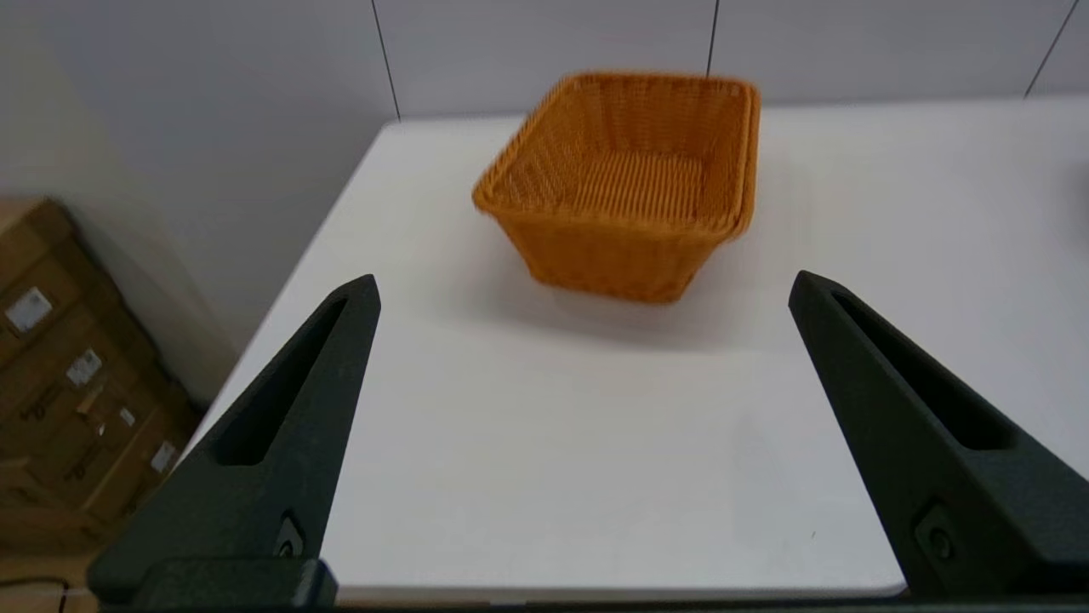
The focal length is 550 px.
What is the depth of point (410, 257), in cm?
49.0
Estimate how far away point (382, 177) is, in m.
0.603
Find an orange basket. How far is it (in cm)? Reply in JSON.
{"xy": [626, 182], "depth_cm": 56.5}
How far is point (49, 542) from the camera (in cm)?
98.1
